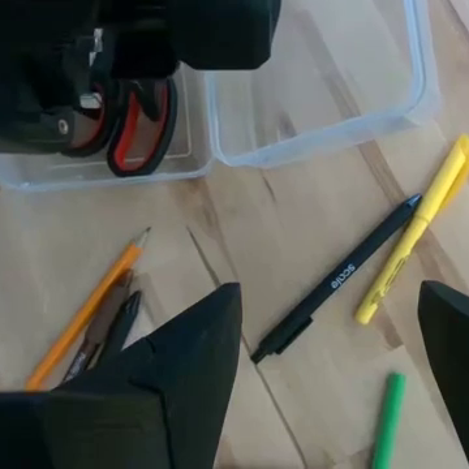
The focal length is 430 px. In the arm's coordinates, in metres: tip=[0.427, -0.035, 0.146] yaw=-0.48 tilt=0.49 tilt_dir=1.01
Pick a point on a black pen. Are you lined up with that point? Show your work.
Black pen: at (283, 334)
Where the gripper would land: (305, 296)
Offset right in the picture ≈ -0.013 m
Offset up in the picture ≈ -0.023 m
Picture right, in the arm's axes = (cos(yaw), sin(yaw)) = (cos(-0.48), sin(-0.48)) = (0.887, -0.462)
Picture up, in the arm's axes = (-sin(yaw), cos(yaw)) = (0.462, 0.887)
Move = offset right × picture right + offset up × picture up = -0.013 × (0.887, -0.462) + (-0.023) × (0.462, 0.887) = (-0.022, -0.014) m
Goal = tip + move = (0.427, -0.035) + (-0.022, -0.014) = (0.405, -0.049) m
Distance to move = √((-0.022)² + (-0.014)²) = 0.026 m
Lined up (within 0.02 m)? 0.026 ≥ 0.02, so no
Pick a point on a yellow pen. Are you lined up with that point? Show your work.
Yellow pen: at (454, 171)
Where the gripper would land: (305, 296)
Offset right in the picture ≈ 0.095 m
Offset up in the picture ≈ 0.080 m
Picture right, in the arm's axes = (cos(yaw), sin(yaw)) = (cos(-0.48), sin(-0.48)) = (0.887, -0.462)
Picture up, in the arm's axes = (-sin(yaw), cos(yaw)) = (0.462, 0.887)
Move = offset right × picture right + offset up × picture up = 0.095 × (0.887, -0.462) + 0.080 × (0.462, 0.887) = (0.121, 0.027) m
Goal = tip + move = (0.427, -0.035) + (0.121, 0.027) = (0.548, -0.008) m
Distance to move = √(0.121² + 0.027²) = 0.124 m
Lined up (within 0.02 m)? 0.124 ≥ 0.02, so no
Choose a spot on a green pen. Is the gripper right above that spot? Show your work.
Green pen: at (390, 416)
Where the gripper would land: (305, 296)
Offset right in the picture ≈ 0.052 m
Offset up in the picture ≈ -0.072 m
Picture right, in the arm's axes = (cos(yaw), sin(yaw)) = (cos(-0.48), sin(-0.48)) = (0.887, -0.462)
Picture up, in the arm's axes = (-sin(yaw), cos(yaw)) = (0.462, 0.887)
Move = offset right × picture right + offset up × picture up = 0.052 × (0.887, -0.462) + (-0.072) × (0.462, 0.887) = (0.013, -0.088) m
Goal = tip + move = (0.427, -0.035) + (0.013, -0.088) = (0.440, -0.123) m
Distance to move = √(0.013² + (-0.088)²) = 0.089 m
Lined up (within 0.02 m)? 0.089 ≥ 0.02, so no
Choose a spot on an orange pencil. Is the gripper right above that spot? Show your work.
Orange pencil: at (133, 252)
Where the gripper would land: (305, 296)
Offset right in the picture ≈ -0.103 m
Offset up in the picture ≈ 0.025 m
Picture right, in the arm's axes = (cos(yaw), sin(yaw)) = (cos(-0.48), sin(-0.48)) = (0.887, -0.462)
Picture up, in the arm's axes = (-sin(yaw), cos(yaw)) = (0.462, 0.887)
Move = offset right × picture right + offset up × picture up = -0.103 × (0.887, -0.462) + 0.025 × (0.462, 0.887) = (-0.080, 0.070) m
Goal = tip + move = (0.427, -0.035) + (-0.080, 0.070) = (0.347, 0.035) m
Distance to move = √((-0.080)² + 0.070²) = 0.106 m
Lined up (within 0.02 m)? 0.106 ≥ 0.02, so no
